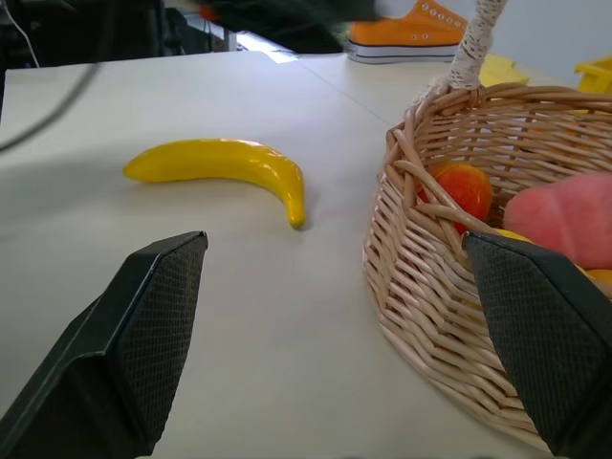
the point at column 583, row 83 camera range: 422 millimeters.
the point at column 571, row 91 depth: 253 millimeters.
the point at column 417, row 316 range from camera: 185 millimeters.
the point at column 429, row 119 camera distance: 253 millimeters.
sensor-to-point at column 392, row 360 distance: 195 millimeters.
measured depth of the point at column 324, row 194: 317 millimeters.
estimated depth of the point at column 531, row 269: 74 millimeters.
